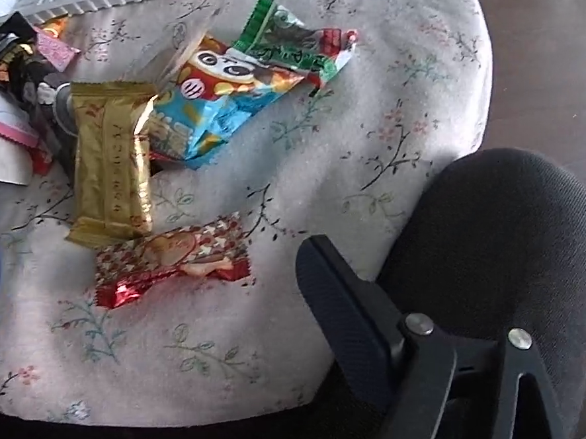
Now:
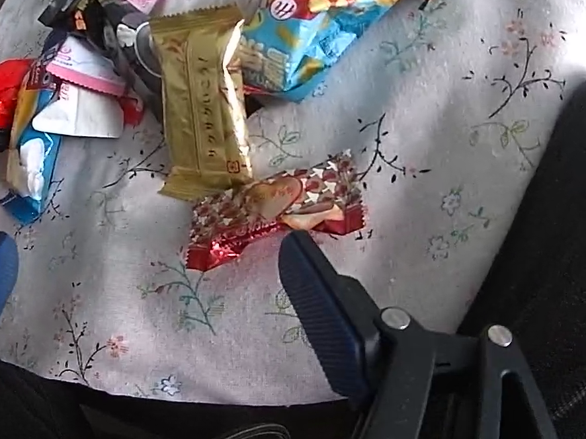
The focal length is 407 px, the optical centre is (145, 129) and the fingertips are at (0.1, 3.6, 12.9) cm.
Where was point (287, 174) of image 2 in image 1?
[183, 230]
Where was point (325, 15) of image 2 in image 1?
[227, 97]
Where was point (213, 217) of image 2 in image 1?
[116, 263]
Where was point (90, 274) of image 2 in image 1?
[1, 309]
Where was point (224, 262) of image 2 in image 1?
[127, 302]
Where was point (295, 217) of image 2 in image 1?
[191, 265]
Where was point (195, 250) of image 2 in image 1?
[102, 290]
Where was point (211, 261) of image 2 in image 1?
[117, 300]
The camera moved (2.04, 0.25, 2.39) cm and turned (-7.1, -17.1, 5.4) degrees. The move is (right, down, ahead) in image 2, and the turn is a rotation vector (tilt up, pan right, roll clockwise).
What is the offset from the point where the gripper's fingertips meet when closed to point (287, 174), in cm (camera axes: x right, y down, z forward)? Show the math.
Match in image 1: (183, 230)
Lens distortion: too large to triangulate
Estimated depth: about 16.3 cm
Right of the camera: about 6.0 cm
Down from the camera: about 1.9 cm
Offset = (right, down, depth) - fingertips = (6.0, 1.9, 16.3) - (0.1, 3.6, 12.9) = (5.9, -1.7, 3.4) cm
If I closed now, would that point be between the fingertips? no
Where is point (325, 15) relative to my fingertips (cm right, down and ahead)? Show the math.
Match in image 1: (227, 97)
Lens distortion: too large to triangulate
Estimated depth: about 16.6 cm
Right of the camera: about 8.1 cm
Down from the camera: about -5.1 cm
Offset = (right, down, depth) - fingertips = (8.1, -5.1, 16.6) - (0.1, 3.6, 12.9) = (8.0, -8.7, 3.7) cm
If I closed now, would that point be between the fingertips? no
